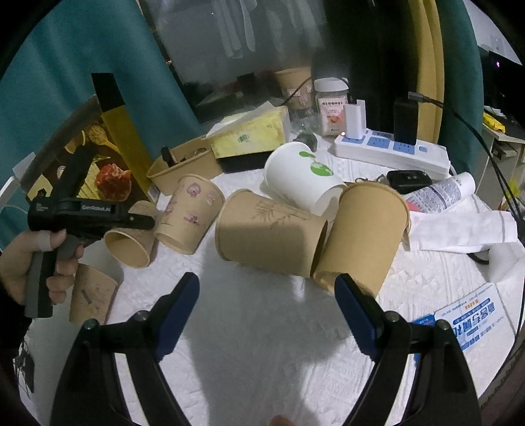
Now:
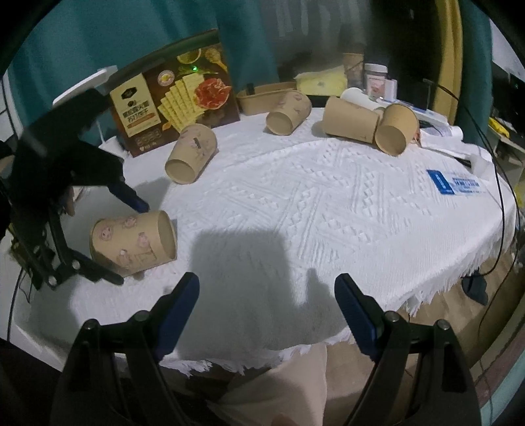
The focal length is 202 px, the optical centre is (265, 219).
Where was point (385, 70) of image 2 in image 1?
[345, 87]
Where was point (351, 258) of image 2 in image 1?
out of view
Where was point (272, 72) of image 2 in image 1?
[190, 123]
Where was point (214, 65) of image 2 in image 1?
[102, 147]
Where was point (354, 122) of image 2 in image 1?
[269, 256]
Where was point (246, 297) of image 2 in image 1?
out of view
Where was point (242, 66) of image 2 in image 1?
[149, 127]
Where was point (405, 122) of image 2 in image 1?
[376, 247]
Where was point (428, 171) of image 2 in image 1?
hidden
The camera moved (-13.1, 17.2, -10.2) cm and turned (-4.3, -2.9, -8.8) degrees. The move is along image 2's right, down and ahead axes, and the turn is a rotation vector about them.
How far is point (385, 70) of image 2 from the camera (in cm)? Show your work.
Match in image 1: (345, 87)
Lens distortion: too large to triangulate
Depth ≈ 36.1 cm
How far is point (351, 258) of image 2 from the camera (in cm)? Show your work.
Match in image 1: out of view, so can't triangulate
Depth ≈ 17.0 cm
